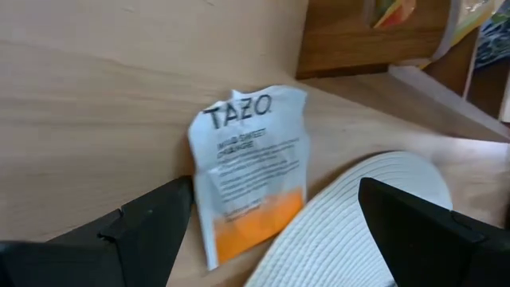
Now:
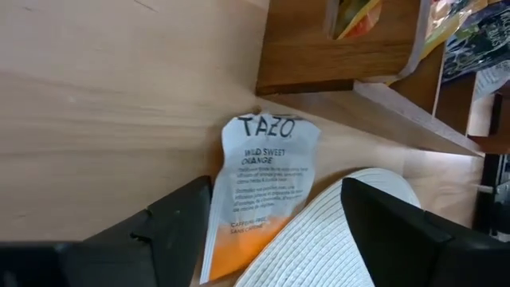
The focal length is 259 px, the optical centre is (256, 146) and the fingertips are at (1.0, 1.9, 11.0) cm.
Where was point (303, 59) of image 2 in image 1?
[340, 46]
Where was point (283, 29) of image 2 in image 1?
[322, 19]
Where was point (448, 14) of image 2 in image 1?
[482, 0]
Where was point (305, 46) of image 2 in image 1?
[343, 34]
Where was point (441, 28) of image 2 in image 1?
[474, 14]
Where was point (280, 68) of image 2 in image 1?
[318, 55]
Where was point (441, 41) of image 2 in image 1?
[474, 28]
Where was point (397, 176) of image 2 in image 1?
[425, 161]
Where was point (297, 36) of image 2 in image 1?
[335, 24]
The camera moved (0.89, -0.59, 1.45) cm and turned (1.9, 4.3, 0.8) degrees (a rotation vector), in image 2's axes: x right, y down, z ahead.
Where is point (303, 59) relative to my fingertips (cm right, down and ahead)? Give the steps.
Same point in image 1: (340, 46)
Lens distortion: small
Corrected for the turn = (340, 46) rotated by (-1.9, -4.3, -0.8) degrees = (317, 57)
Disparity in x = 317 − 303 = 14 px
Pixels from centre = 317 − 256 = 61 px
Depth = (focal length × move right − pixels from centre × move ahead) / disparity = (259 × 0.89 − 61 × 1.45) / 14 = (230.51 − 88.45) / 14 = 142.06 / 14 = 10.1 cm
Right of the camera = (x − centre x) × depth / focal length = (303 − 256) × 10.1 / 259 = 1.8 cm
Down from the camera = (y − centre y) × depth / focal length = (59 − 146) × 10.1 / 259 = -3.4 cm
From the fingertips = (right, down, depth) − fingertips = (1.8, -3.4, 10.1) − (1.0, 1.9, 11.0) = (0.8, -5.3, -0.9) cm
Between the fingers? no
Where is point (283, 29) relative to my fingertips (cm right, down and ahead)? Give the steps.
Same point in image 1: (322, 19)
Lens distortion: small, but the point shifts too little to triangulate reliably
Depth ≈ 10.4 cm
Right of the camera = (x − centre x) × depth / focal length = (283 − 256) × 10.4 / 259 = 1.1 cm
Down from the camera = (y − centre y) × depth / focal length = (29 − 146) × 10.4 / 259 = -4.7 cm
From the fingertips = (right, down, depth) − fingertips = (1.1, -4.7, 10.4) − (1.0, 1.9, 11.0) = (0.1, -6.6, -0.6) cm
Between the fingers? no
